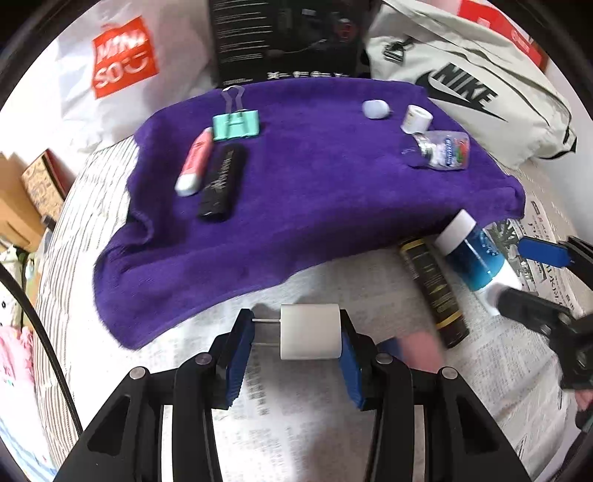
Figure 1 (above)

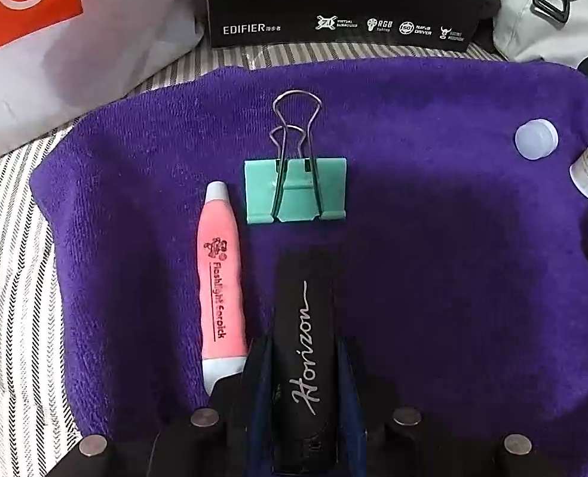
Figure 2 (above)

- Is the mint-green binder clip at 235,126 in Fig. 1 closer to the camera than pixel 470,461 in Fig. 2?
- no
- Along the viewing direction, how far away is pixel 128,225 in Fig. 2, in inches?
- ~5.3 inches
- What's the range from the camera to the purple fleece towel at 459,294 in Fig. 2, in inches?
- ~5.6 inches
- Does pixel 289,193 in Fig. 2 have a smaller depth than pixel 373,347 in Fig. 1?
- no
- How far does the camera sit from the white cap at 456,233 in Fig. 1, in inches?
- ~4.6 inches
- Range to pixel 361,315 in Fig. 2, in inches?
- ~5.3 inches
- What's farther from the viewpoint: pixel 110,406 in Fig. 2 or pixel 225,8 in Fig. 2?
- pixel 225,8 in Fig. 2
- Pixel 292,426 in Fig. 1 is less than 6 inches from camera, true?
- yes
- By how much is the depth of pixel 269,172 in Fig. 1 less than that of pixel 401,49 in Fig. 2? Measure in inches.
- 3.0 inches
